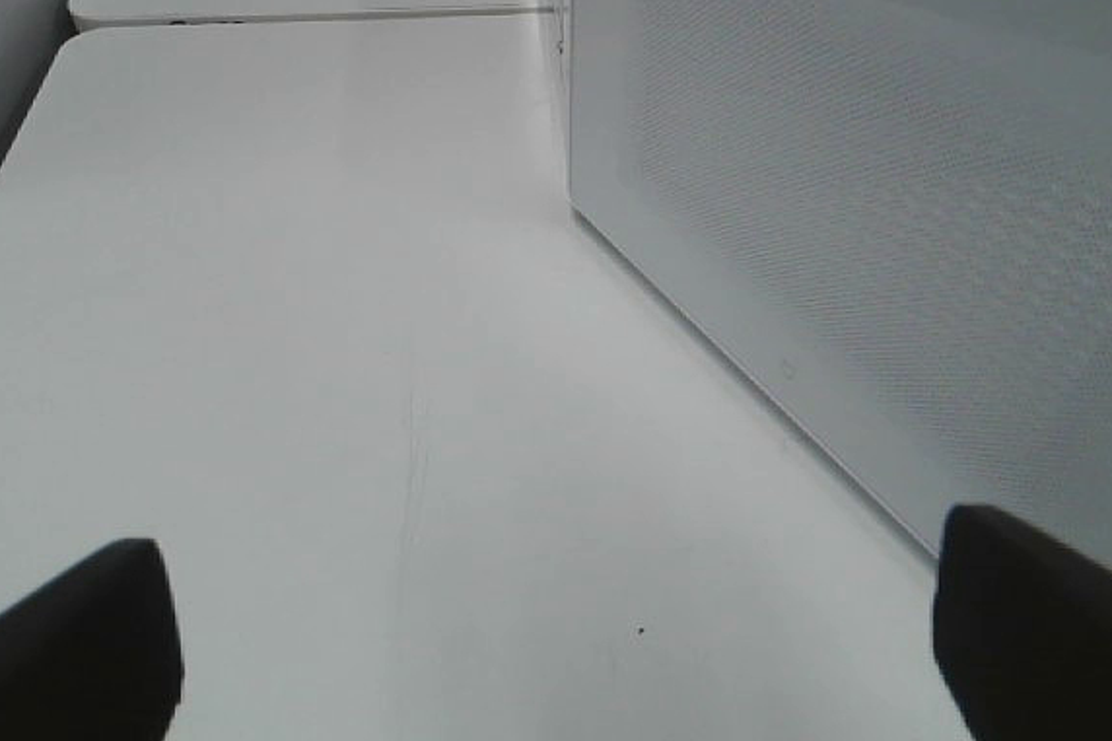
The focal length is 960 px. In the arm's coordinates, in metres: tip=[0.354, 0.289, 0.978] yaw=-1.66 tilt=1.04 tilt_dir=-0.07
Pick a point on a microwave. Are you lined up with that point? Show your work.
Microwave: at (877, 224)
Where the gripper would land if lowered straight down: below the image
Error right in the image ≈ 0.114 m
Error up in the image ≈ 0.205 m
Image right, in the arm's axes = (cos(yaw), sin(yaw)) = (cos(-1.66), sin(-1.66)) = (-0.089, -0.996)
Image up, in the arm's axes = (-sin(yaw), cos(yaw)) = (0.996, -0.089)
Move = error right × image right + error up × image up = 0.114 × (-0.089, -0.996) + 0.205 × (0.996, -0.089) = (0.194, -0.132) m
New position = tip + move = (0.354, 0.289) + (0.194, -0.132) = (0.548, 0.157) m
Distance to move = √(0.194² + (-0.132)²) = 0.235 m
Lined up (within 0.02 m)? 0.235 ≥ 0.02, so no
